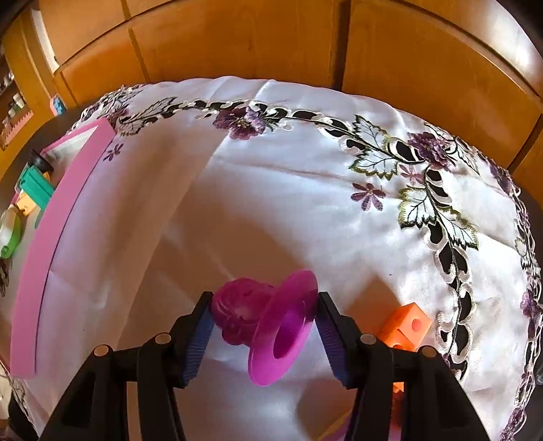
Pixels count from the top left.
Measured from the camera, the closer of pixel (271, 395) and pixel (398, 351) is pixel (398, 351).
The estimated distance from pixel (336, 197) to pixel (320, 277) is 6.2 centimetres.
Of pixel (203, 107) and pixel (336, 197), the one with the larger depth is pixel (203, 107).
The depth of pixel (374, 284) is 12.3 centimetres.
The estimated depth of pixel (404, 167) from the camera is 17.3 centimetres.
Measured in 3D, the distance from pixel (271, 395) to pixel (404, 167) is 20.7 centimetres.
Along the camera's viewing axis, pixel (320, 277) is 12.7 centimetres out.
